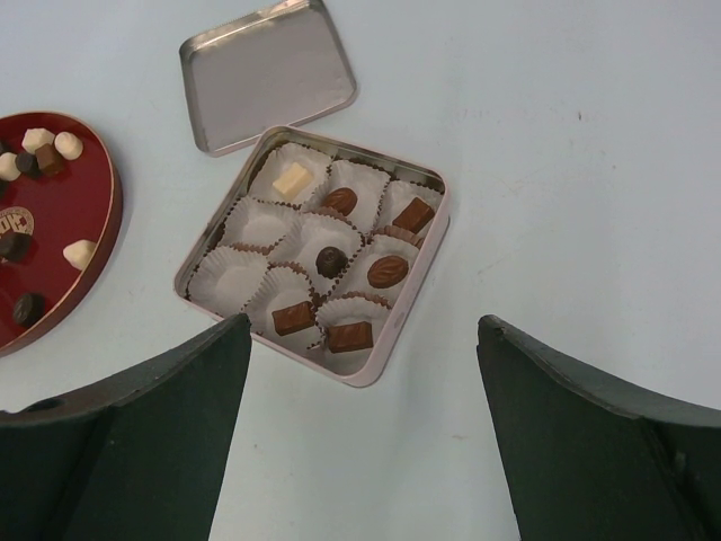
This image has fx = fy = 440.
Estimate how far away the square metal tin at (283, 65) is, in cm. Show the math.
Actual span ≈ 18.8 cm
Endpoints: (187, 103), (341, 43)
Span in pixels = √((341 - 187)² + (103 - 43)²) = 165 px
Depth = focal length · actual span / span in pixels = 440 · 18.8 / 165 = 50.1 cm
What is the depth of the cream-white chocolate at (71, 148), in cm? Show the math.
Actual span ≈ 3.6 cm
Endpoints: (58, 134), (79, 156)
Span in pixels = √((79 - 58)² + (156 - 134)²) = 30 px
Depth = focal length · actual span / span in pixels = 440 · 3.6 / 30 = 52.8 cm
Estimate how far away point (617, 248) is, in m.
0.358
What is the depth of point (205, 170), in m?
0.466
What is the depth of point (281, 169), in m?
0.421
